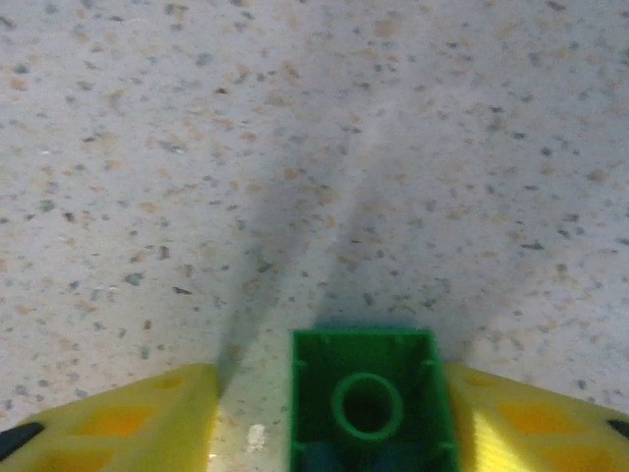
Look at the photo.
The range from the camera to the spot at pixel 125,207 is 9 centimetres.
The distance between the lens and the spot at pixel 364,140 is 9 centimetres.
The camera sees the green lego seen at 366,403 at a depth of 8 centimetres.
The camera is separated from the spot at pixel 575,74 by 9 centimetres.
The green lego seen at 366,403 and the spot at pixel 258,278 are 4 centimetres apart.
